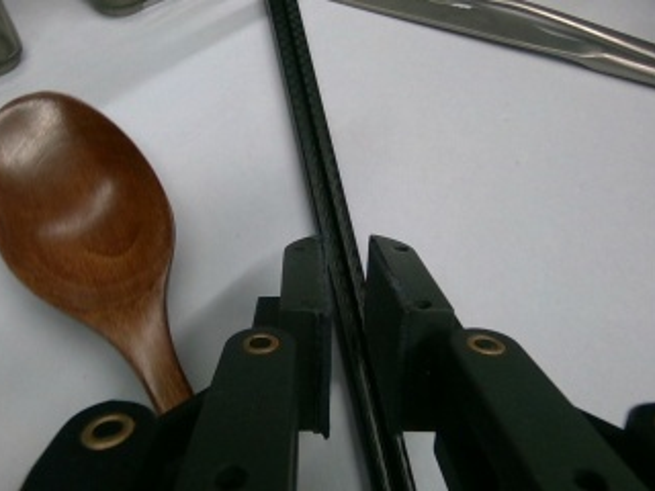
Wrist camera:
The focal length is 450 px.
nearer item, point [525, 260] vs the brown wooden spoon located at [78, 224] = the brown wooden spoon located at [78, 224]
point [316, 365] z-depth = 7.7 cm
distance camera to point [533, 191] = 16.3 cm
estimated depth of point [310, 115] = 15.7 cm
